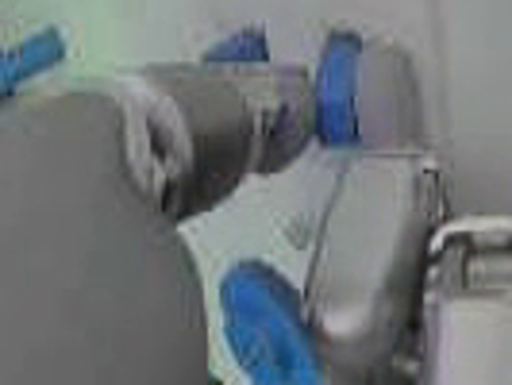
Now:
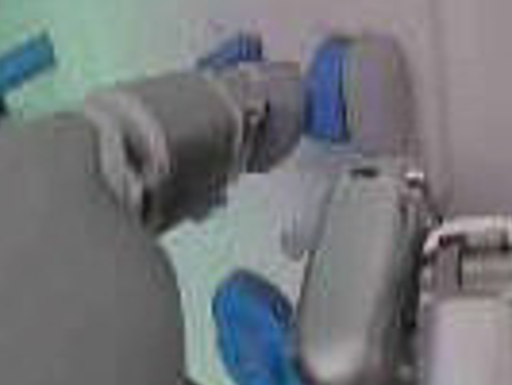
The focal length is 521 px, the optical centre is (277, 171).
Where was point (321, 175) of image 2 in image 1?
[328, 169]
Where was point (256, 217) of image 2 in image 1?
[262, 209]
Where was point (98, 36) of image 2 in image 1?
[105, 32]
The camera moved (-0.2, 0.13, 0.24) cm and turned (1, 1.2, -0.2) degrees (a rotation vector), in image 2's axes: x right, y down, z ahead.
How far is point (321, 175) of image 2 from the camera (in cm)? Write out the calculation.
Match in image 1: (328, 169)
Lens distortion: small
Without the rotation = (328, 169) rotated by (-1, -1.2, 0.2) degrees = (317, 178)
Parallax in x = 317 - 321 = -4 px, too small to triangulate
Estimated depth ≈ 17.2 cm
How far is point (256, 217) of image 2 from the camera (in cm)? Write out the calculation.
Match in image 1: (262, 209)
Lens distortion: too large to triangulate
Estimated depth ≈ 21.0 cm
